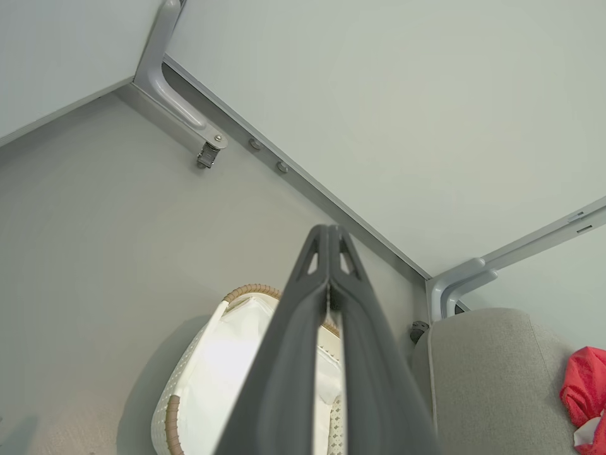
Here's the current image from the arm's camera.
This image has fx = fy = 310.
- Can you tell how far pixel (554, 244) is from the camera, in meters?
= 0.759
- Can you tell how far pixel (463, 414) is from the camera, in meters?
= 0.537
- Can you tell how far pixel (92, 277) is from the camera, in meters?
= 0.458
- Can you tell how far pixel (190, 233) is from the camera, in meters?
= 0.591
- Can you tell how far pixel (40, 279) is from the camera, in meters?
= 0.418
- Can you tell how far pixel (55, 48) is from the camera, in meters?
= 0.360
